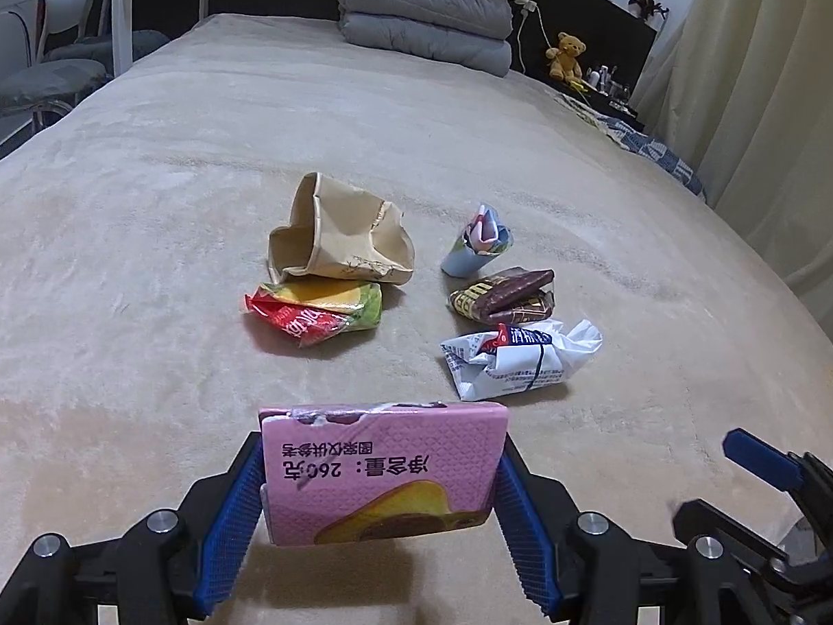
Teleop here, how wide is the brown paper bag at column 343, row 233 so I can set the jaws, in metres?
approximately 0.074 m
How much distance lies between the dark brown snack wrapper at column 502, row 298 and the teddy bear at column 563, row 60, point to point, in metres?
approximately 2.020 m
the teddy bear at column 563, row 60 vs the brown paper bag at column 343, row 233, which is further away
the teddy bear
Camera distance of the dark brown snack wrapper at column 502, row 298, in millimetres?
approximately 234 mm
